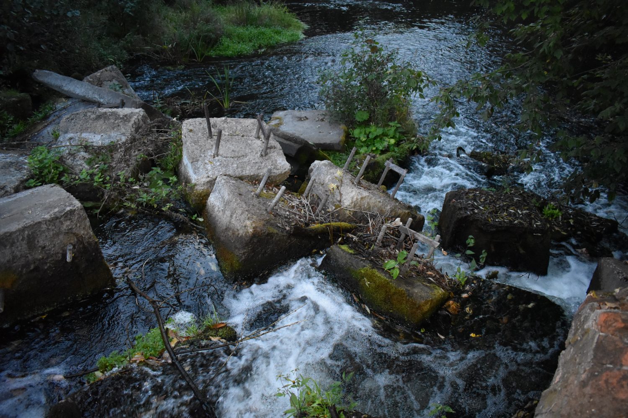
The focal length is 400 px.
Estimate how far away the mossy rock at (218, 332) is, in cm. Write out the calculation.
Endpoints: (199, 333), (237, 337)
Real size ~ 36.2 cm
Size in the image = sqrt((237 - 199)**2 + (337 - 333)**2) = 38 px
Distance = focal length * real size / size in the image = 400 * 36.2 / 38 = 381.1 cm
